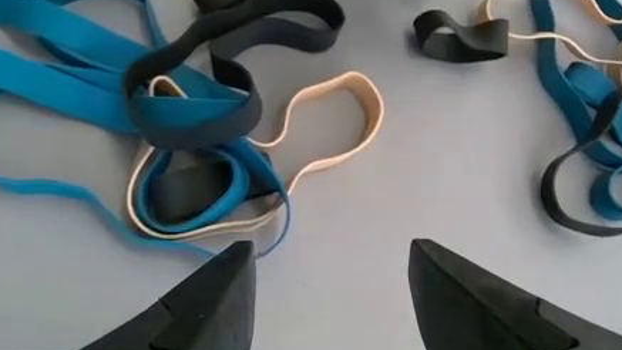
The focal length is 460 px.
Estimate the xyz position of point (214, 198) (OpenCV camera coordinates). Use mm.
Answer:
(-43, 10, 202)

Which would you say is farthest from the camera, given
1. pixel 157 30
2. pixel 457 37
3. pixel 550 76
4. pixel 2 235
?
pixel 550 76

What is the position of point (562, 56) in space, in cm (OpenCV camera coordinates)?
(16.1, -7.6, 30.3)

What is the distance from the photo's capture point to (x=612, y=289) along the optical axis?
266 millimetres

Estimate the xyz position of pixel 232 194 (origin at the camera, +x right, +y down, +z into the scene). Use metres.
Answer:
(-0.034, 0.008, 0.197)

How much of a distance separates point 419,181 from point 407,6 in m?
0.113

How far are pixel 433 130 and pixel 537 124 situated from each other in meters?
0.074

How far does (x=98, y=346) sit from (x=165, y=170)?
148mm

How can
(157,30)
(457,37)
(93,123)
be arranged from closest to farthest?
(93,123)
(157,30)
(457,37)

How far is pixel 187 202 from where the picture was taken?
19.9 cm

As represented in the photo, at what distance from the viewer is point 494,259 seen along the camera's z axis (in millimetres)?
249

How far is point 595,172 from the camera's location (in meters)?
0.289

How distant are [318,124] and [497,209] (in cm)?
11.0

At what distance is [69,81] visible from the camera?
19.8cm

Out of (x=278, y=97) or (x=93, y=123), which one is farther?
(x=278, y=97)

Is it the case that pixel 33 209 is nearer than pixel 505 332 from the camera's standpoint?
No

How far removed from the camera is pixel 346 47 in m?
0.264

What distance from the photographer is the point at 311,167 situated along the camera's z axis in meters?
0.229

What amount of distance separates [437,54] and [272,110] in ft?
0.355

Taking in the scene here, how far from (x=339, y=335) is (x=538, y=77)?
20.9 centimetres

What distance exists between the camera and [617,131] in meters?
0.294

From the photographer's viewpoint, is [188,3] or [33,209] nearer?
[33,209]

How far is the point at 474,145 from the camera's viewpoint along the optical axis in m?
0.269
